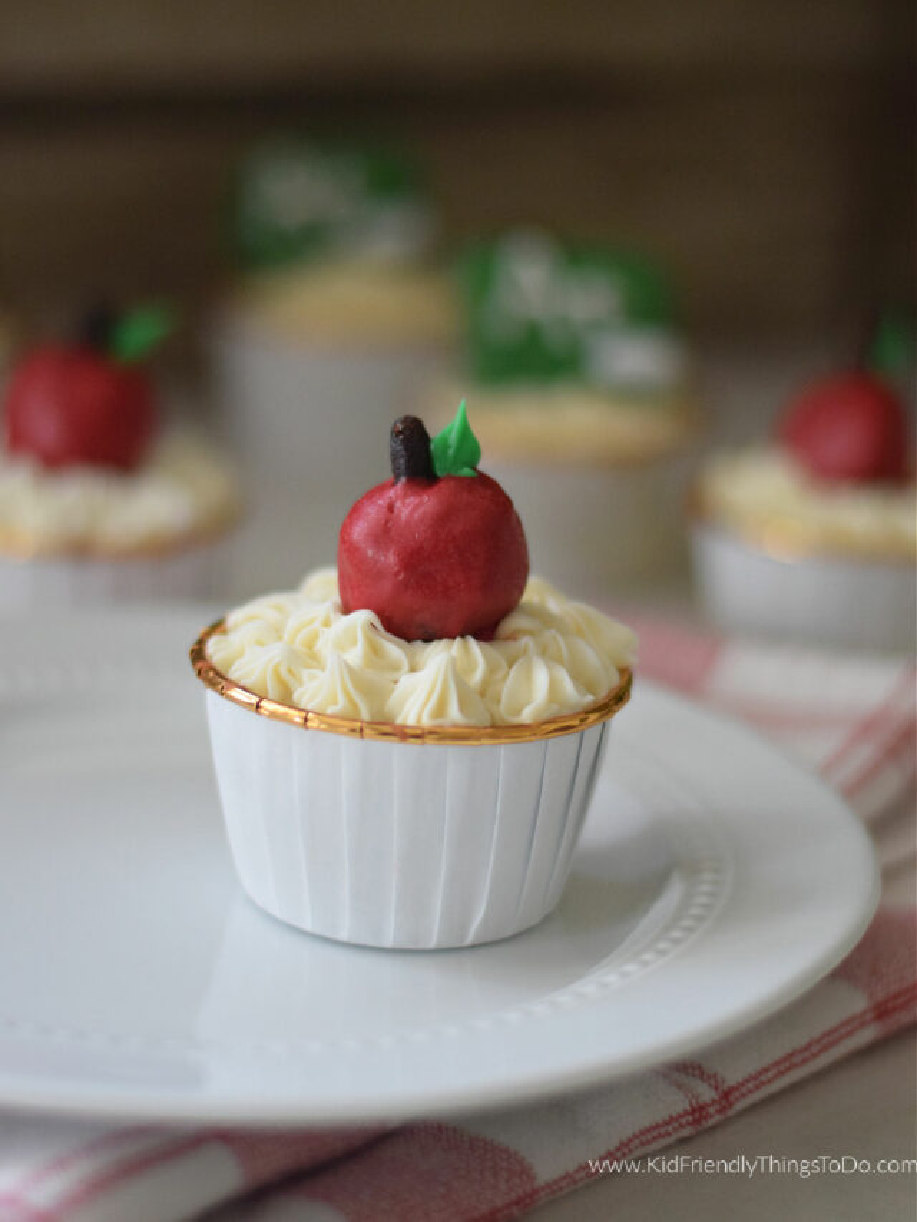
range to the piped frosting swirl at (x=423, y=672): 13.6 in
lens-to-spot at (x=255, y=758) distance: 13.8 in
depth of the red fondant apple at (x=433, y=542): 13.8 in
the cupcake at (x=411, y=717) distance from lens: 13.4 in
3D dist the cupcake at (x=411, y=717) to the red fondant apple at (x=433, y=542): 1.1 in
the white pleated cupcake liner at (x=401, y=828) depth value: 13.6 in
the spot at (x=70, y=451) camera distance: 20.6 in
the spot at (x=563, y=708) range from camera: 13.7 in
